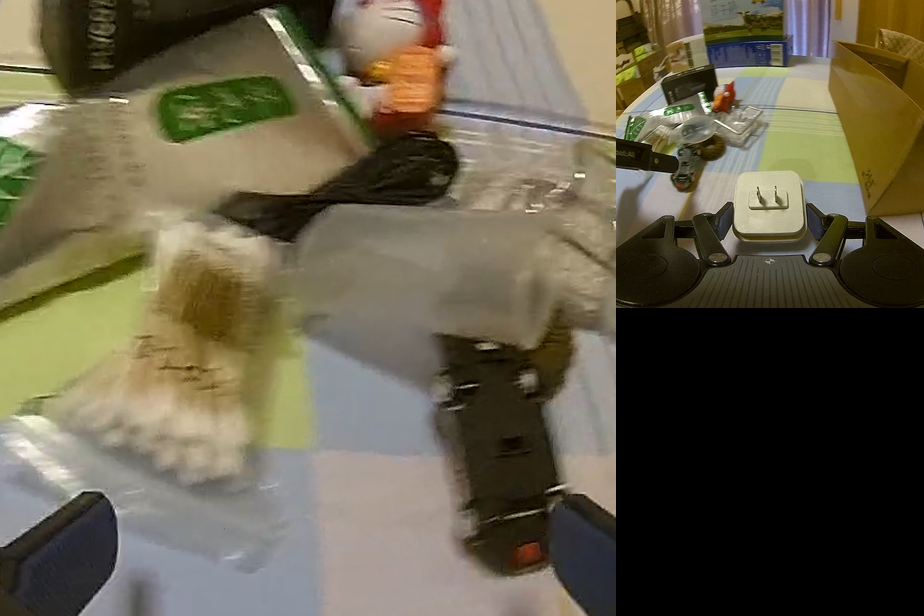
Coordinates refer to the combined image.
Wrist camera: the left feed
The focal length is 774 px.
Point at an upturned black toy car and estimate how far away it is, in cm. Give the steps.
Location: (498, 457)
Endpoints: (482, 342), (518, 572)
Span in the image = √((518 - 482)² + (572 - 342)²) = 233 px
Physical span ≈ 6.8 cm
Distance from the camera = focal length · physical span / span in the image = 774 · 6.8 / 233 = 22.6 cm
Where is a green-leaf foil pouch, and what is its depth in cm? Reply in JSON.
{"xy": [28, 189], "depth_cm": 21.9}
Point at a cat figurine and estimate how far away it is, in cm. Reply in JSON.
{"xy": [387, 51], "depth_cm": 30.3}
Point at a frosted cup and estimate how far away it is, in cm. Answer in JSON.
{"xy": [419, 272], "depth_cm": 22.8}
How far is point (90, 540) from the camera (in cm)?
12.1
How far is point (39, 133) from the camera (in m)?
0.221
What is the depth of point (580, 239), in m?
0.264
